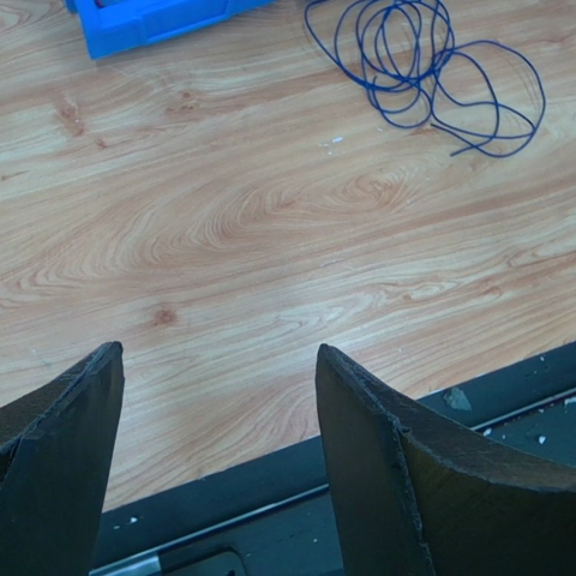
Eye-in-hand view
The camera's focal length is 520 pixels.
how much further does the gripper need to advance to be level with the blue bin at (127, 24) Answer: I'd say 293mm.
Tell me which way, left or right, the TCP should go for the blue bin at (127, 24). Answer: Easy: left.
